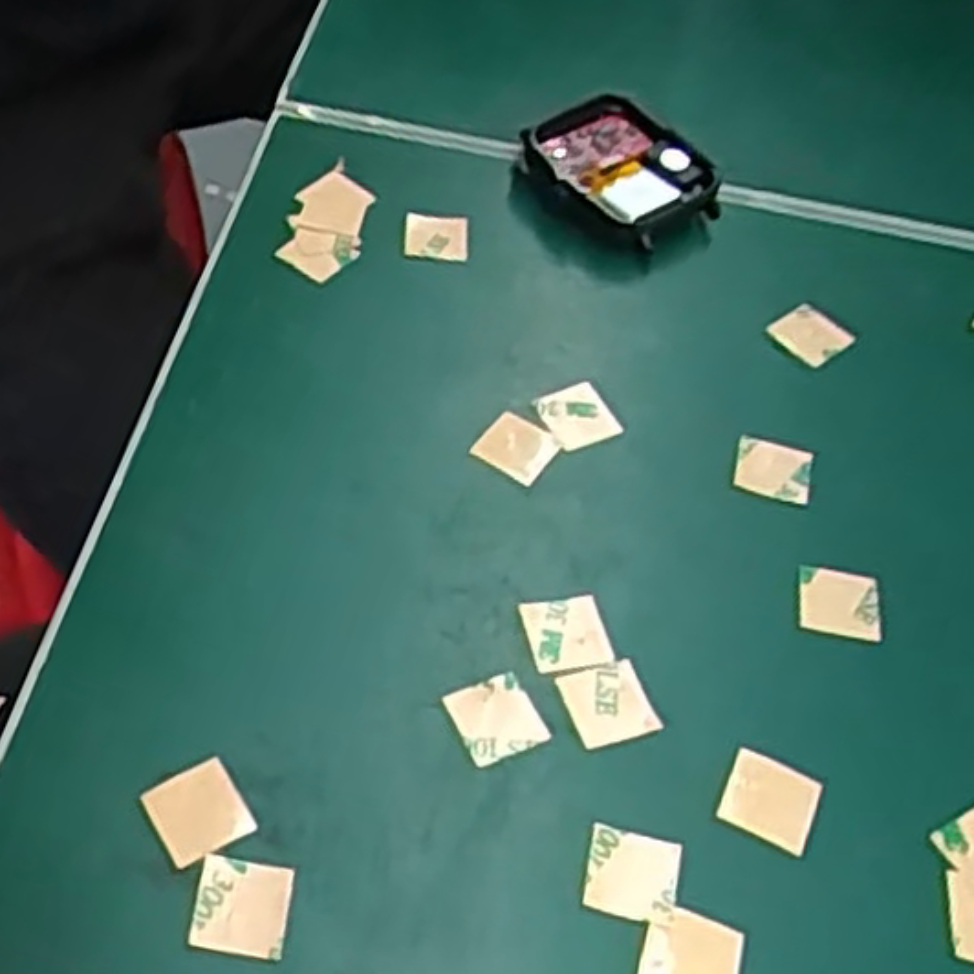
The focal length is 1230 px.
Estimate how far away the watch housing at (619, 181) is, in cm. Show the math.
Edge pixels: (562, 111), (715, 219)
Real size: about 4.8 cm
Size in the image = sqrt((715 - 562)^2 + (219 - 111)^2) = 187 px
Depth = focal length * real size / size in the image = 1230 * 4.8 / 187 = 31.6 cm
